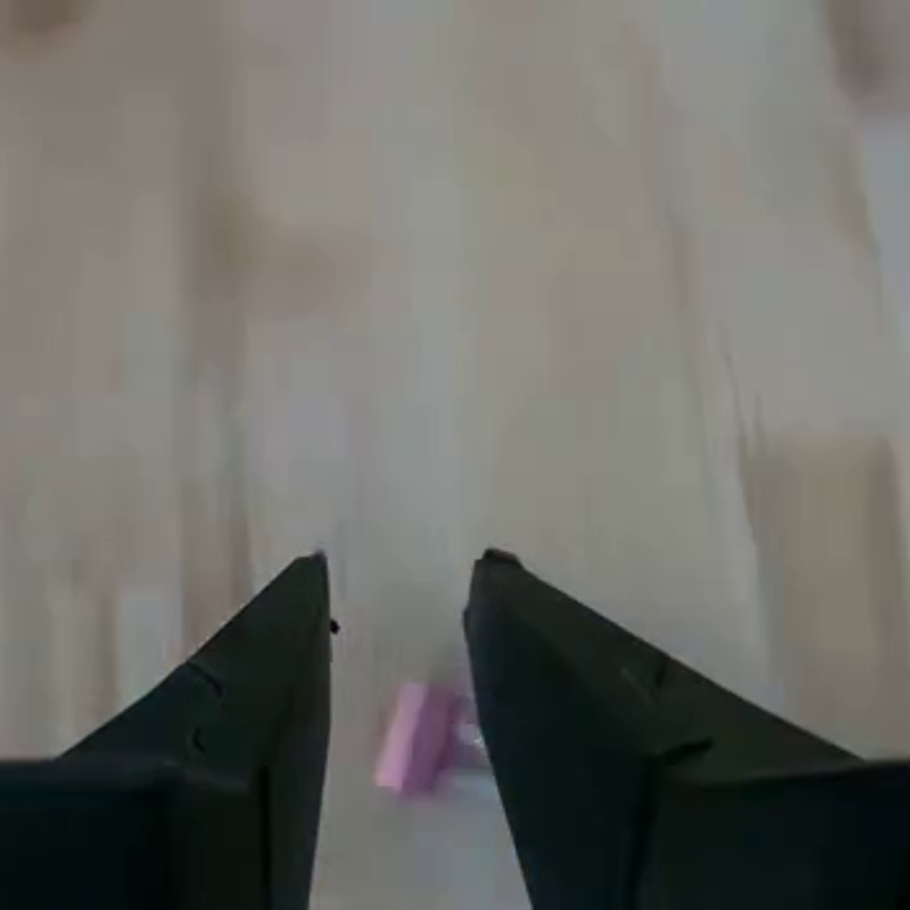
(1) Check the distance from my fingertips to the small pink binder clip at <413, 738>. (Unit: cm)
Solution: 2.0 centimetres
